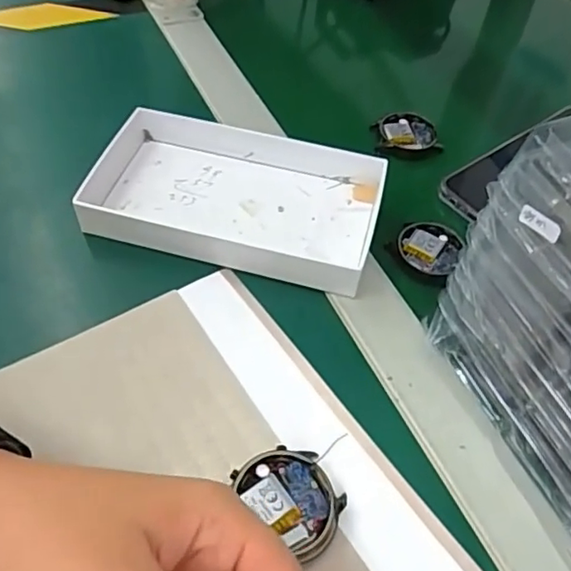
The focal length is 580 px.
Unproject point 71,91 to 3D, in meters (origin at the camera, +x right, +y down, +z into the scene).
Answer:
(-0.206, -0.187, 0.563)

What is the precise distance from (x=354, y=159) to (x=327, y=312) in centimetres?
11.0

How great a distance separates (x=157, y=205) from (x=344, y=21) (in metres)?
0.477

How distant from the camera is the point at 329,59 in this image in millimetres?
786

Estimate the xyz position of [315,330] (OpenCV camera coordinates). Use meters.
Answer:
(0.017, 0.026, 0.339)

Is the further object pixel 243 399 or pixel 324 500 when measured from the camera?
pixel 243 399

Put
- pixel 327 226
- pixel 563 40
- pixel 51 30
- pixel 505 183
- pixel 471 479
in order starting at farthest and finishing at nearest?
pixel 563 40 → pixel 51 30 → pixel 327 226 → pixel 471 479 → pixel 505 183

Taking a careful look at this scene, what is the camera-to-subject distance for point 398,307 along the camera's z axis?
341mm

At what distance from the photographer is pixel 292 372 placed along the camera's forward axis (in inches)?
12.35

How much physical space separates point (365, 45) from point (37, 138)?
1.404 feet

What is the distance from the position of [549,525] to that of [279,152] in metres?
0.268

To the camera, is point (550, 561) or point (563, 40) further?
point (563, 40)

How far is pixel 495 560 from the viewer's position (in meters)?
0.264

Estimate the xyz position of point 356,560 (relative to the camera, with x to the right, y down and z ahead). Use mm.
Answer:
(31, 121, 258)

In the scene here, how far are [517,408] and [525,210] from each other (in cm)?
9.8

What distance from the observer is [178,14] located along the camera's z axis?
526mm

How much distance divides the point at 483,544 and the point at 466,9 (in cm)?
68.6

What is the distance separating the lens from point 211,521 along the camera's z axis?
19.0 cm

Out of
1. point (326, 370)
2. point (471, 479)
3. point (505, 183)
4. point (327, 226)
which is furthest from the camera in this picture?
point (327, 226)

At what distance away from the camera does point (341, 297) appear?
1.126 ft

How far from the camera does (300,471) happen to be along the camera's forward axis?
0.263 m

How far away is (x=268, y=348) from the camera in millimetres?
321

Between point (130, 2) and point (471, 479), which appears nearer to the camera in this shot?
point (471, 479)
